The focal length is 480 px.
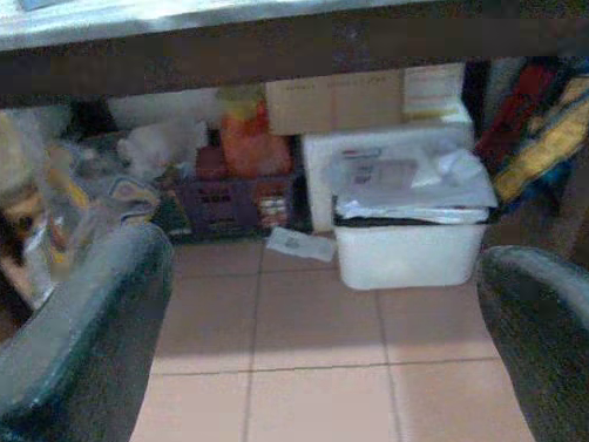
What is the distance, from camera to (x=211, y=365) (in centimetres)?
98.9

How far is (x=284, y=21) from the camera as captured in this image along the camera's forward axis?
20.00 inches

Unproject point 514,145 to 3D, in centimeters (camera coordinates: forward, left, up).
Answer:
(100.7, -46.7, 15.9)

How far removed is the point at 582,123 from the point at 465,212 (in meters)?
0.254

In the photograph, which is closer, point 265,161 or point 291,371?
point 291,371

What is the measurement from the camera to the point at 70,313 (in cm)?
6.7

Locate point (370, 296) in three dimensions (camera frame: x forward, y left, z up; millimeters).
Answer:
(1080, -172, -171)

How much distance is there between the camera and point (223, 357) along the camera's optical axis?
1000mm

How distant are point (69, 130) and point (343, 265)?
76.9 cm

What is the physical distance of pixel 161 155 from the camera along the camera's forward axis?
1.179 m

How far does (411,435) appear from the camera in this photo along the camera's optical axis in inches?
32.91

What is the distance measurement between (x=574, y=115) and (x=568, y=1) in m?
0.420

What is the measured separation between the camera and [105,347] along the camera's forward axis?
6.7 centimetres

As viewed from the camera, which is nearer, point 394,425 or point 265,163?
point 394,425

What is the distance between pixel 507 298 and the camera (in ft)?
0.300

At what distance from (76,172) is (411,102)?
2.499 ft

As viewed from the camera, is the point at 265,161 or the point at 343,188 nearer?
the point at 343,188

